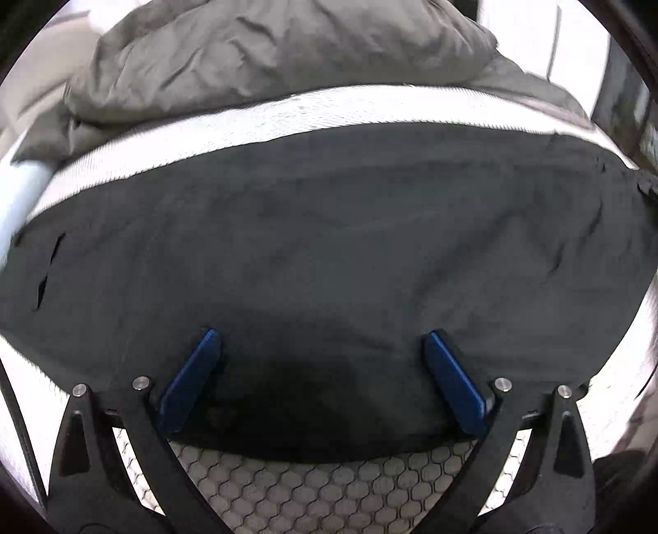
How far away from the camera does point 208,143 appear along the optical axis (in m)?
0.261

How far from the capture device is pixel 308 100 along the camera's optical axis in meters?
0.333

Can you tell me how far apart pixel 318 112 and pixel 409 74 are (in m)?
0.244

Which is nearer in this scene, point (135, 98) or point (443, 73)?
point (135, 98)

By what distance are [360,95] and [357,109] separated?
6.6 cm

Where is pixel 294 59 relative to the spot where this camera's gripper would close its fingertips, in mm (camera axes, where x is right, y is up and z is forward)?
(-48, 370, 190)

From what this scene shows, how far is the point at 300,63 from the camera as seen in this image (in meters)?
0.329

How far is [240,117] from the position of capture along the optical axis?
0.308 meters

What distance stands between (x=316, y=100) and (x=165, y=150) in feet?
0.752

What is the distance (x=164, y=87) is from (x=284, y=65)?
21.7cm

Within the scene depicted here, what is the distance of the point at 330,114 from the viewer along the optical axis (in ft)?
0.971

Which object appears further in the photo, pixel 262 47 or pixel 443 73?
pixel 443 73

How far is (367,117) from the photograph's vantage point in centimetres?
28.8

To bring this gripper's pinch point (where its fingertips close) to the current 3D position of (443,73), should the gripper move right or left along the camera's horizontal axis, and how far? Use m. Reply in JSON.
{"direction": "right", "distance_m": 0.249}

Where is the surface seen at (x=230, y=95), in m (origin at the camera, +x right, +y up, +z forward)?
(-0.157, 0.282, 0.342)

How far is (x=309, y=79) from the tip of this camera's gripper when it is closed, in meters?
0.419

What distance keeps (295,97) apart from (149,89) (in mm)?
274

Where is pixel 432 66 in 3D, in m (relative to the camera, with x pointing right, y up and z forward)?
(0.214, 0.383, 0.354)

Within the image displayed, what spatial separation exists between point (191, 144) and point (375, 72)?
34.2cm

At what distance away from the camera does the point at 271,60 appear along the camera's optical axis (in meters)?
0.315

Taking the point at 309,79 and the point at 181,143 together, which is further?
the point at 309,79

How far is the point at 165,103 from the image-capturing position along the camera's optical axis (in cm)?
31.8

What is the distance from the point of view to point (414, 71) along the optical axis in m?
0.364

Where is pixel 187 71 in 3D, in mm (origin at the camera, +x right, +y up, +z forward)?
(-233, 328, 298)
